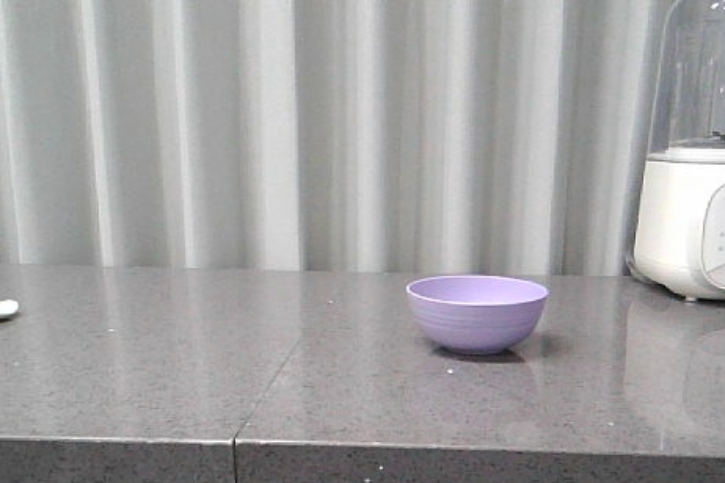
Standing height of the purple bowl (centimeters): 5.9
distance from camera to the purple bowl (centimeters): 68.8
